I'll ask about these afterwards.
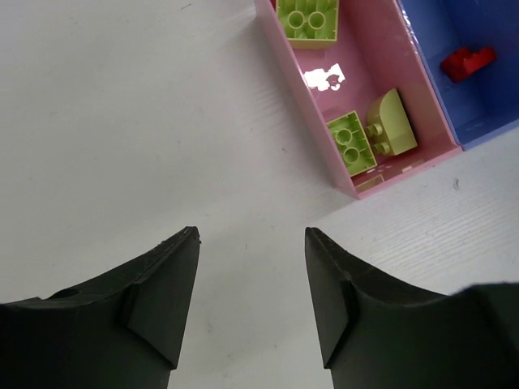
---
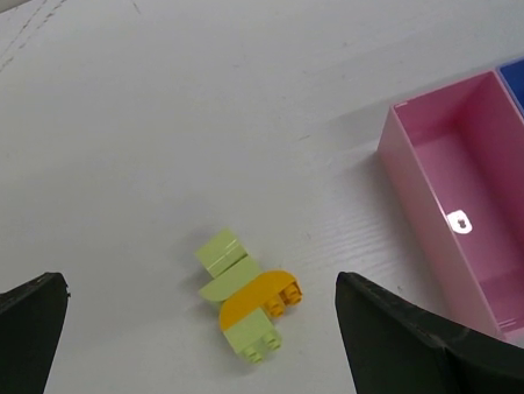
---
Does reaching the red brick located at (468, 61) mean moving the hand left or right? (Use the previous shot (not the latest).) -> That's right.
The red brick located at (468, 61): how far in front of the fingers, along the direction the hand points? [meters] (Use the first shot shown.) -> That'd be 0.145 meters.
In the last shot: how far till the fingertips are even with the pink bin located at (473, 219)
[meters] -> 0.144 meters more.
